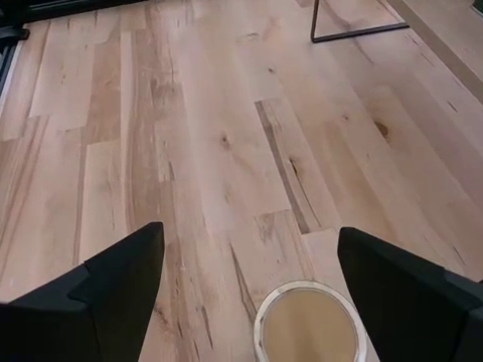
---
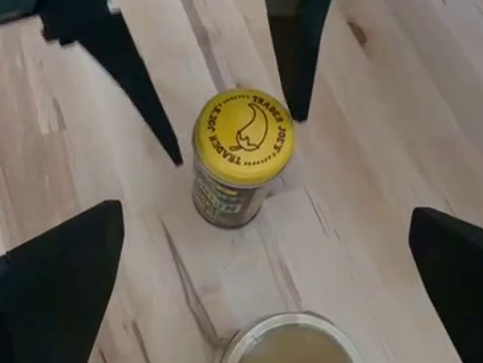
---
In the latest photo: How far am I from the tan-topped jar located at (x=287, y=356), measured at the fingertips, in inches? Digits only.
3.5
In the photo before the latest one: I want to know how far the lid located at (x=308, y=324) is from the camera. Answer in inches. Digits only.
6.8
